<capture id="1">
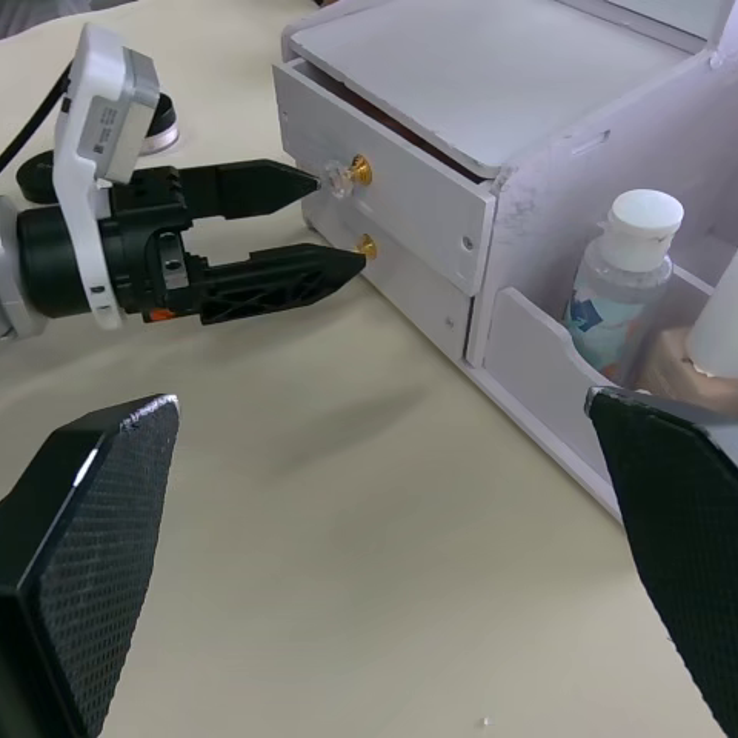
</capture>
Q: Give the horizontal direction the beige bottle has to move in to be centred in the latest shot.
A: Left
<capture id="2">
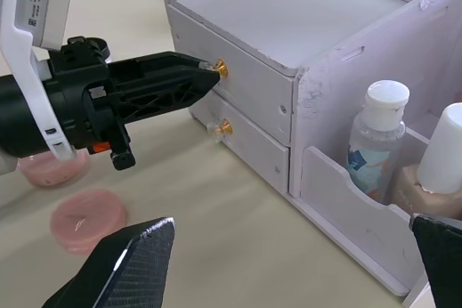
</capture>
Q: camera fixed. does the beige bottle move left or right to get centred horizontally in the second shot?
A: Left
